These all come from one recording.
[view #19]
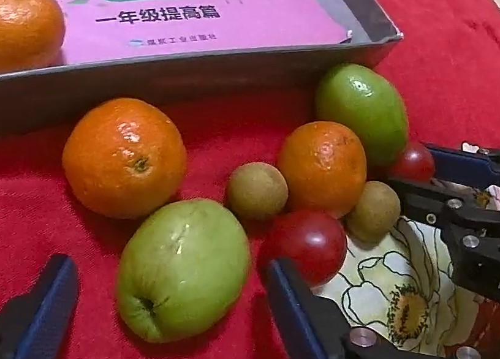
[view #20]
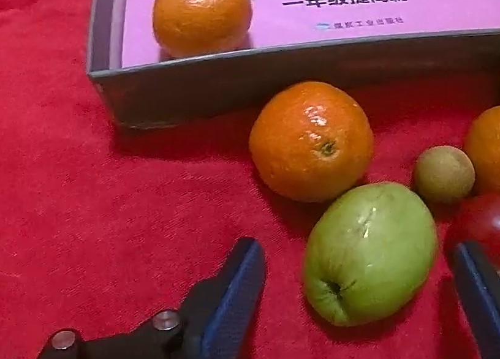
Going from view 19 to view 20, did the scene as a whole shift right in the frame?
yes
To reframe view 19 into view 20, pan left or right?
left
